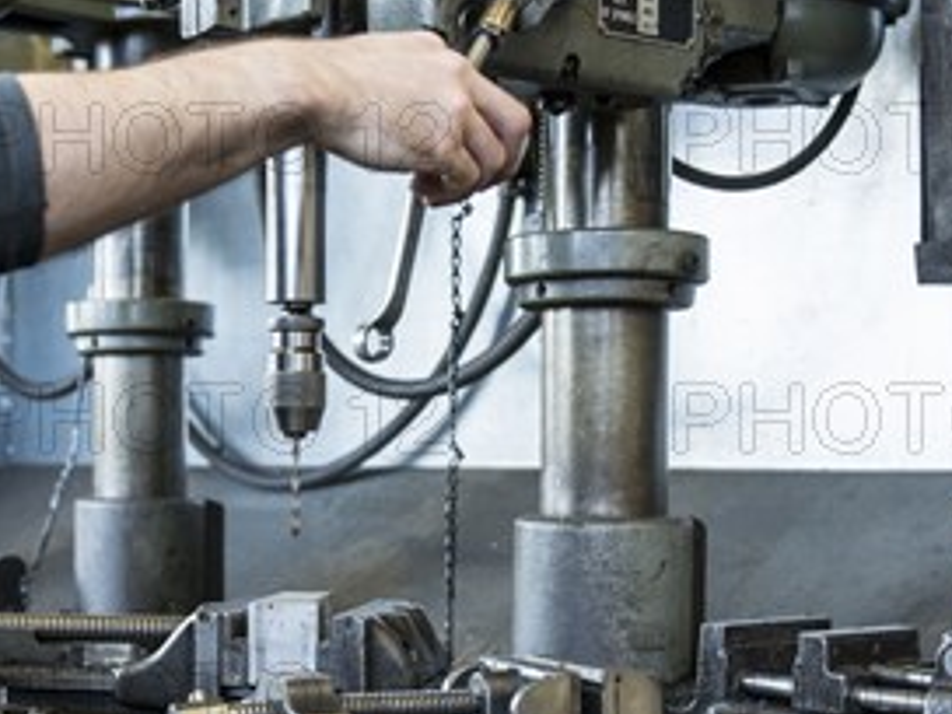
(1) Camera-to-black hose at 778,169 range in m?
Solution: 1.94m
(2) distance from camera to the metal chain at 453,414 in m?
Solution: 1.76m
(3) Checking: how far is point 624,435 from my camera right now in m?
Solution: 1.66m
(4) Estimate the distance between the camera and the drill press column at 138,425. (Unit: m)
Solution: 2.02m
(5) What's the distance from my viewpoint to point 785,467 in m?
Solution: 1.95m
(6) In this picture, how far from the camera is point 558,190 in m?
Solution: 1.69m
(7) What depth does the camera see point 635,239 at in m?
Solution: 1.65m
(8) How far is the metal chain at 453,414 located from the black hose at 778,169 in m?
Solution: 0.34m
